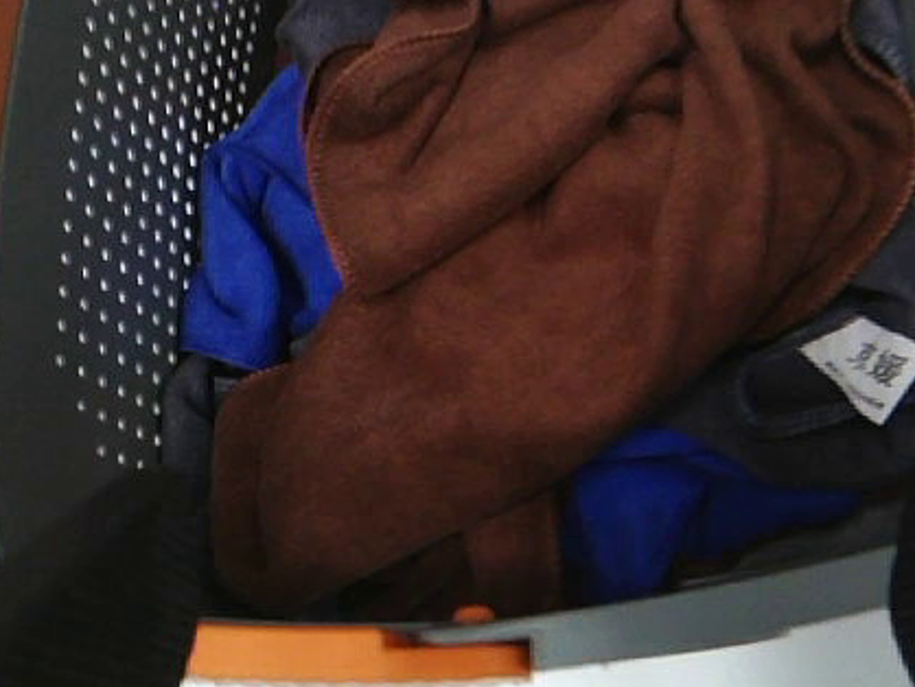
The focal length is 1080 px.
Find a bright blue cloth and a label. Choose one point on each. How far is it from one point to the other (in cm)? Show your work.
Bright blue cloth: at (252, 274), depth ≈ 36.9 cm
Label: at (867, 368), depth ≈ 32.1 cm
Difference in the image plane ≈ 19.7 cm
Depth difference = 36.9 - 32.1 = 4.8 cm
Total distance = √(difference in the image plane² + depth difference²) = √(19.7² + 4.8²) = 20.3 cm
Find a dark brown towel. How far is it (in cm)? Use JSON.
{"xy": [592, 198], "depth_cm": 32.1}
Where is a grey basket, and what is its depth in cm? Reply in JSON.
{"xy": [110, 154], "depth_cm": 33.7}
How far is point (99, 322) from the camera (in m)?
0.316
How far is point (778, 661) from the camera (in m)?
0.367
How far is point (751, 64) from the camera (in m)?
0.338
